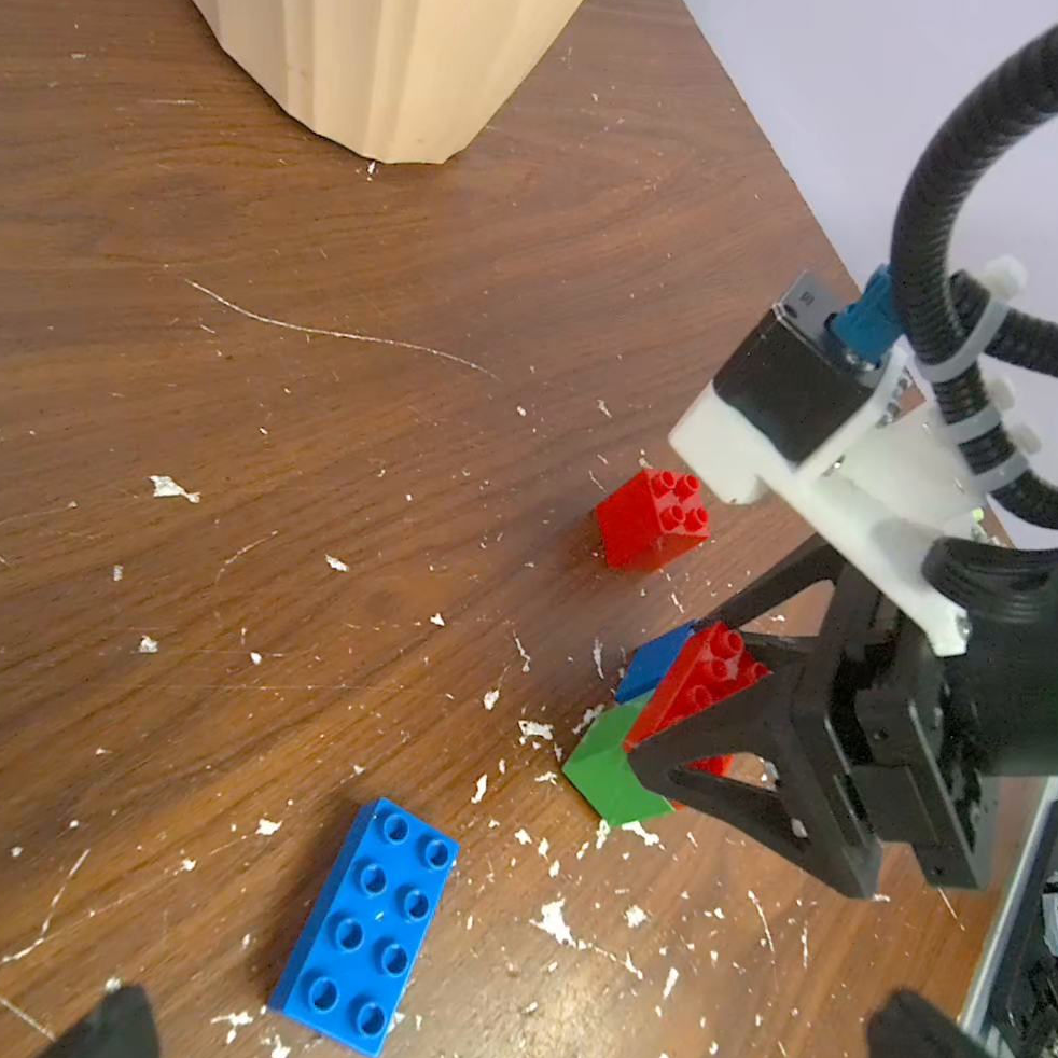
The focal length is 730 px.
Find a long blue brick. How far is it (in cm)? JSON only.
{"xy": [343, 984], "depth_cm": 20.8}
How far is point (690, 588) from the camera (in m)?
0.381
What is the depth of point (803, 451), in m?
0.181
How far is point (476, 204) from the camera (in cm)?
39.3
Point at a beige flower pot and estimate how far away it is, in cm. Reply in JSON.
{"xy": [386, 5], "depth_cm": 28.2}
